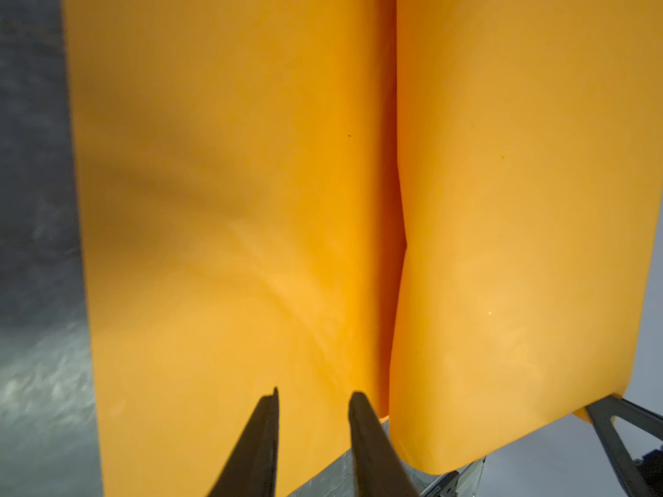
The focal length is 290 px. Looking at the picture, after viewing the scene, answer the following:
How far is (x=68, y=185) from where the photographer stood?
95 millimetres

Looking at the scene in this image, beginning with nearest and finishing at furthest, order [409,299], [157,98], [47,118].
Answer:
[47,118]
[157,98]
[409,299]

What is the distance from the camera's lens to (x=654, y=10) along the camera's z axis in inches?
5.85

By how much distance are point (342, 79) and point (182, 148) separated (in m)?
0.10

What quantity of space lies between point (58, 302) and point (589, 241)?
10.05 inches

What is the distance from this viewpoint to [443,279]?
16.5 cm

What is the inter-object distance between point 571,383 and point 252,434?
8.86 inches

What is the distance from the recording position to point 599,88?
15.1 cm

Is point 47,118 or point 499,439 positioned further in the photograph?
point 499,439

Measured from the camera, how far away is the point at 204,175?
127 millimetres

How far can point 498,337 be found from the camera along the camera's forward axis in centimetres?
17.9

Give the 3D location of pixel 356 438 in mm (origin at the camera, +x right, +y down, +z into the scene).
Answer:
(6, 49, 83)

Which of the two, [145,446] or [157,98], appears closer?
[157,98]

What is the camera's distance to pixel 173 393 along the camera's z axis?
0.450ft

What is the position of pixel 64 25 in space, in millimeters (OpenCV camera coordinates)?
(-86, -67, 86)

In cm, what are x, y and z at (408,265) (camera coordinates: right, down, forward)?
(4.4, 0.9, 17.6)

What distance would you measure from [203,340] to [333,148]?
12.2 cm

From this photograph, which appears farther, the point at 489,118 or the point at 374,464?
the point at 489,118

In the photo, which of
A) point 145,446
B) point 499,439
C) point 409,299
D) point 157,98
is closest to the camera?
point 157,98

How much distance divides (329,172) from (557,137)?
0.374 feet

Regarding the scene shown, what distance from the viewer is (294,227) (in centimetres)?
16.7

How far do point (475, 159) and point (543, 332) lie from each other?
11.0cm

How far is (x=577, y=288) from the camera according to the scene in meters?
0.18
